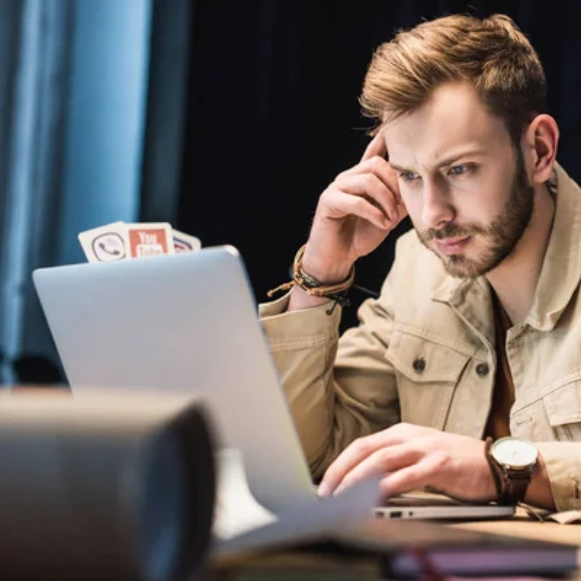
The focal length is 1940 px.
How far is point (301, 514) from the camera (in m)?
0.906
